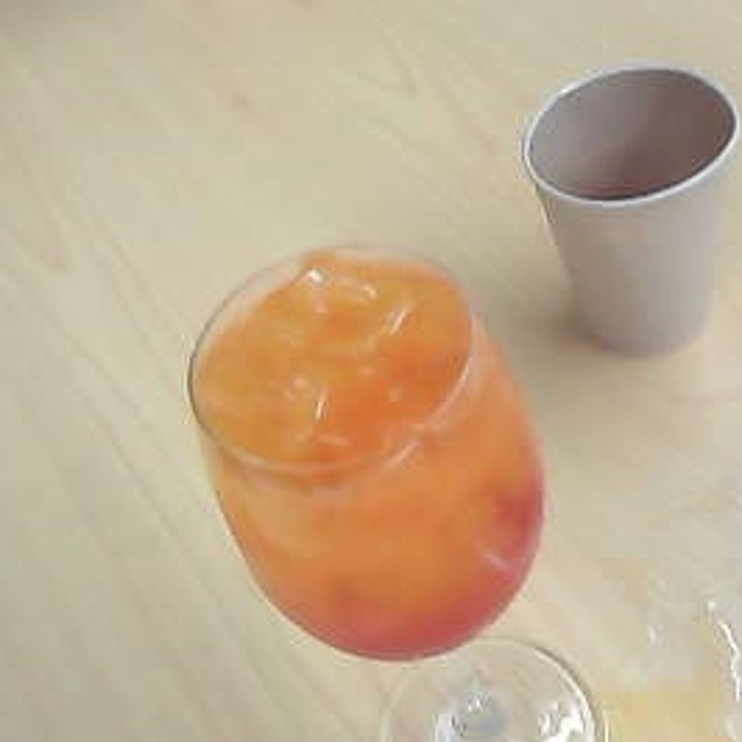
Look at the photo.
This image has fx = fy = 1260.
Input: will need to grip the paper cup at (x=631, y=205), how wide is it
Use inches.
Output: 2.7
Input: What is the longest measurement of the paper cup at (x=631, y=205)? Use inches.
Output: 4.1
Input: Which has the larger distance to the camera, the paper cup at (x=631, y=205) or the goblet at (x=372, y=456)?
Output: paper cup
